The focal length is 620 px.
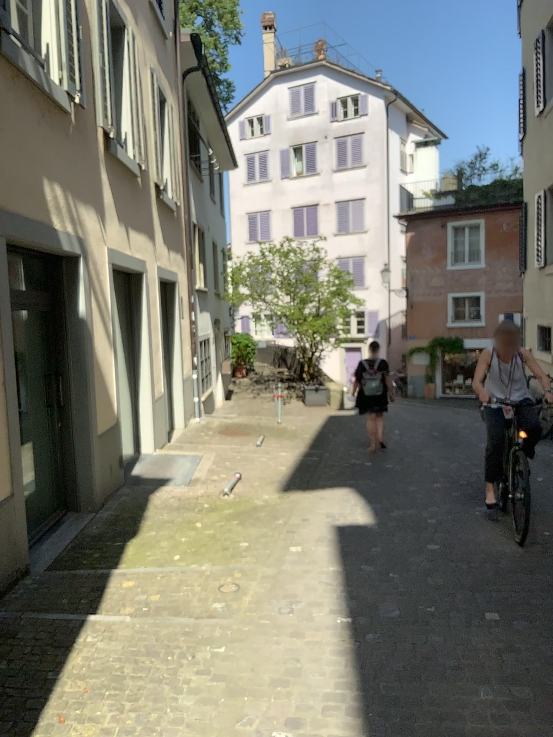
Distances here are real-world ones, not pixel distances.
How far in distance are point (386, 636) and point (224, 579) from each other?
132 centimetres

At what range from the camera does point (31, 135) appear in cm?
472

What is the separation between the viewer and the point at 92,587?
3.99m

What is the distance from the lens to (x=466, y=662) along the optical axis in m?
2.87

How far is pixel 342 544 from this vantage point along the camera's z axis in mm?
4734

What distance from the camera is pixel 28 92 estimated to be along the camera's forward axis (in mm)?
4711

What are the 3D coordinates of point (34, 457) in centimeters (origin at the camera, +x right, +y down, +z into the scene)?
(-188, 71, 480)

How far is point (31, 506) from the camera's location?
187 inches

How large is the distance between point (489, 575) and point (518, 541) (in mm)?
818

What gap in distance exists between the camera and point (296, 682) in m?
2.74

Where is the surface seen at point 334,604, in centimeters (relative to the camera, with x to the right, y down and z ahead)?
(33, 138, 358)

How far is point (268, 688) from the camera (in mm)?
2699

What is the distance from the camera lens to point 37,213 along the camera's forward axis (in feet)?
15.6

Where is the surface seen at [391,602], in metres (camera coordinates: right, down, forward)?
(0.66, 1.36, 3.59)

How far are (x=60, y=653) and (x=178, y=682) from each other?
65 centimetres
